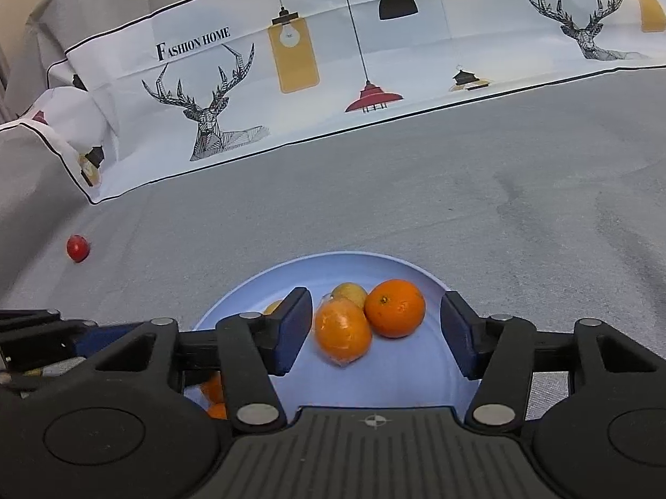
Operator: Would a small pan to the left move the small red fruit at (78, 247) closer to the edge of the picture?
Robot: no
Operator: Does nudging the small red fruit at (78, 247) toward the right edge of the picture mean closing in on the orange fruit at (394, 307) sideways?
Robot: yes
